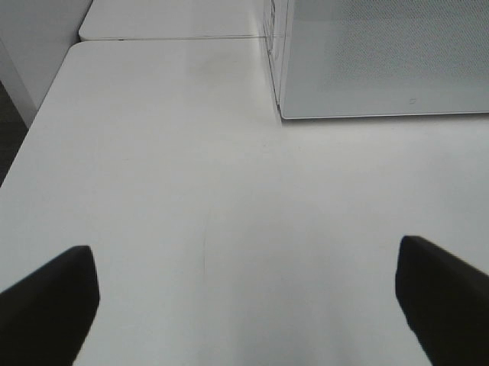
Gripper-to-microwave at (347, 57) alignment offset, please. (Unit: centimetres) A rough figure will do. Answer: 13 cm to the right and 3 cm up.
How far must the end effector move forward until its tips are level with the microwave (centimetres)? A rough figure will do. Answer: About 37 cm.
